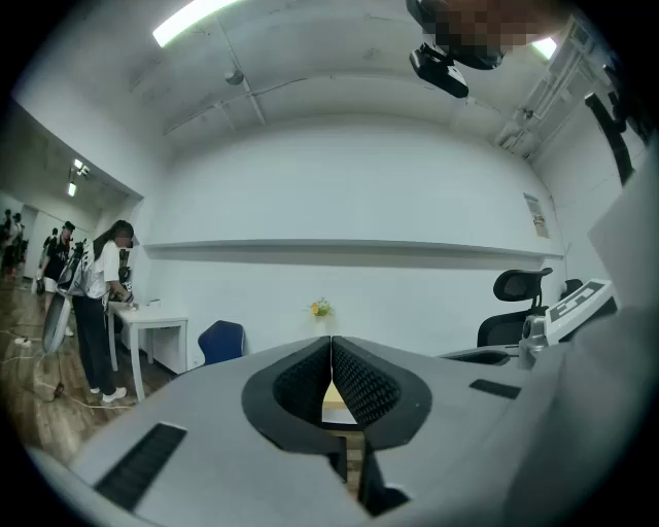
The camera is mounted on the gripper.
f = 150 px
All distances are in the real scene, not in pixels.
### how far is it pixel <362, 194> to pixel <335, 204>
0.216 m

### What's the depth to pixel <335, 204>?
1.053 m

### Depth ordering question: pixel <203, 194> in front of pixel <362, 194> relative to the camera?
no

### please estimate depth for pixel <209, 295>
1.152 m

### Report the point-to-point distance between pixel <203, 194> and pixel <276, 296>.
1.295 m

